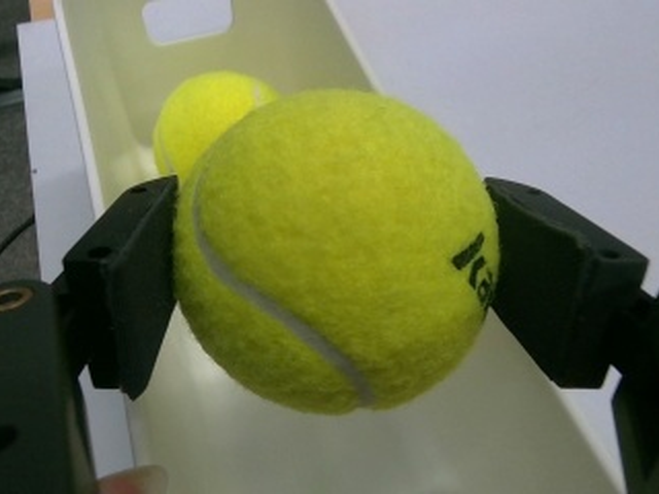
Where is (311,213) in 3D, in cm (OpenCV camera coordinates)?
(-0.2, -0.5, 6.0)

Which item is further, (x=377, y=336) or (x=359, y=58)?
(x=359, y=58)

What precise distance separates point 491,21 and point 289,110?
0.304 metres

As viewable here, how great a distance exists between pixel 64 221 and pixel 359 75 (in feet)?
0.555

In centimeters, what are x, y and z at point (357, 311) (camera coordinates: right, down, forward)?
(0.4, 0.9, 6.1)

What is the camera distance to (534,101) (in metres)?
0.283

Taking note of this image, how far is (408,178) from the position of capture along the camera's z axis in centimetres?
6.3

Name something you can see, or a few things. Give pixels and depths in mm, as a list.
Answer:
- fuzzy yellow-green tennis ball (334, 248): 60 mm

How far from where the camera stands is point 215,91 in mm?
186

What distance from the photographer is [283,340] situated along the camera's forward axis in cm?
6.4

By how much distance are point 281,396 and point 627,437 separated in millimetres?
55

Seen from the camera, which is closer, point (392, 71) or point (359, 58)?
point (359, 58)

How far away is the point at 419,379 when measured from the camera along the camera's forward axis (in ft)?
0.233

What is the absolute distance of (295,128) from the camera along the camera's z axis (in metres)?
0.066

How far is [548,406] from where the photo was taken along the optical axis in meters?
0.118

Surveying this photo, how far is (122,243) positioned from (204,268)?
17 millimetres

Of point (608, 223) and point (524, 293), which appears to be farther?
point (608, 223)

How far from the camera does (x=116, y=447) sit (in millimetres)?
191
